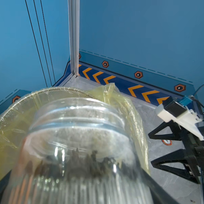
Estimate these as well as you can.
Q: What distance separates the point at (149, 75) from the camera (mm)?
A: About 682 millimetres.
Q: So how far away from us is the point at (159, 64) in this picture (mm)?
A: Roughly 624 millimetres.
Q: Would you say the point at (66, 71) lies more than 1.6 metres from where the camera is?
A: No
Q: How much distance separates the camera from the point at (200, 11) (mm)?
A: About 467 millimetres.
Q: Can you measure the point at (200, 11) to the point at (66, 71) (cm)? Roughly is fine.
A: Looks like 65 centimetres.
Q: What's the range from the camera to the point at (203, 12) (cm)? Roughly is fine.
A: Close to 47 centimetres.
